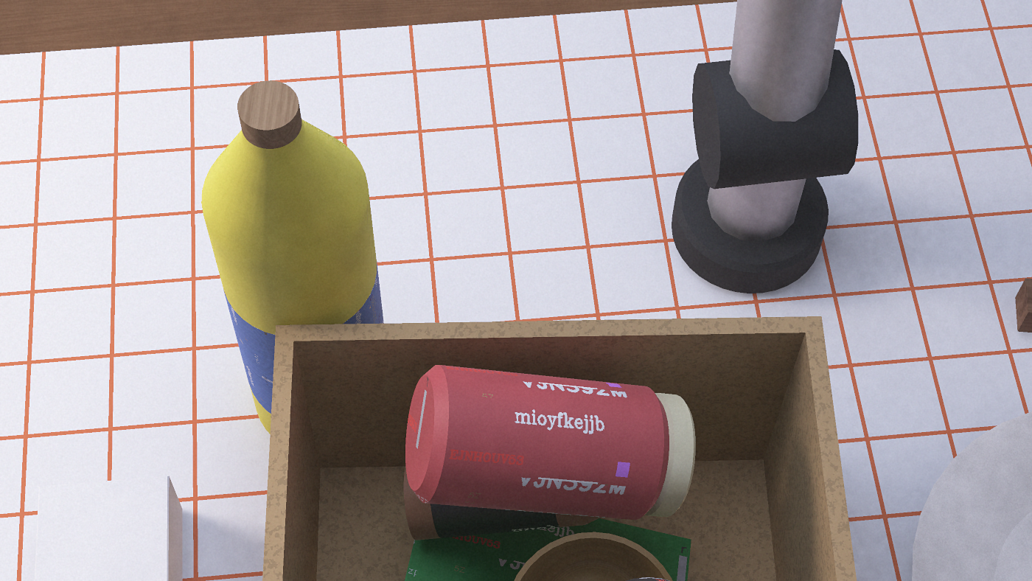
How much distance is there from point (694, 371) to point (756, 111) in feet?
0.540

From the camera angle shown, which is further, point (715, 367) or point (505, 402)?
point (715, 367)

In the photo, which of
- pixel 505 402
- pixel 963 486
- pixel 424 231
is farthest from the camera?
pixel 424 231

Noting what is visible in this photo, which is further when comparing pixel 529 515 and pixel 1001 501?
pixel 1001 501

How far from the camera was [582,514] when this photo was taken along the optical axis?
2.964ft

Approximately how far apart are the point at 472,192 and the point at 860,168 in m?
0.273

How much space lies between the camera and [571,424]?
0.878 m

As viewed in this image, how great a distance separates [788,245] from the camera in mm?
1118

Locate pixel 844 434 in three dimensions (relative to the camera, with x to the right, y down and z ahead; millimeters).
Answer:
(210, 92, 1088)

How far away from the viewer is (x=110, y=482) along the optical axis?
100.9 cm

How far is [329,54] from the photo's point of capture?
1.238m

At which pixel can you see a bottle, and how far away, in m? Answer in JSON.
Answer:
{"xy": [288, 231], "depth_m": 0.866}

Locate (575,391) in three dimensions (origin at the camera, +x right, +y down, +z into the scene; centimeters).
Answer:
(3.1, 5.3, 89.3)

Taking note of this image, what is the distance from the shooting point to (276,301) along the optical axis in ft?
2.983

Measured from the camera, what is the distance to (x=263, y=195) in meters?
0.855

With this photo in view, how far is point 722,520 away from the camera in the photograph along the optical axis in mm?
1054

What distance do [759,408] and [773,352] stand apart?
0.070 metres

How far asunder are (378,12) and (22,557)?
4.220ft
